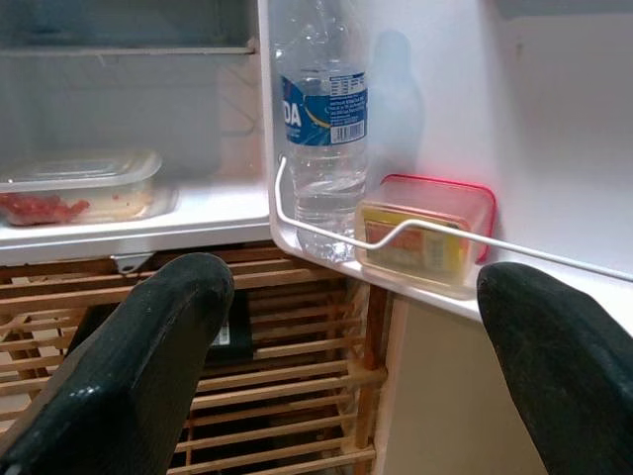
quick check: pixel (172, 402) or pixel (313, 307) closer to cam?
=> pixel (172, 402)
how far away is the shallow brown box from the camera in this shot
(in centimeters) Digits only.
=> Shallow brown box not found
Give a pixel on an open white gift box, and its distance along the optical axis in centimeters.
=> Open white gift box not found
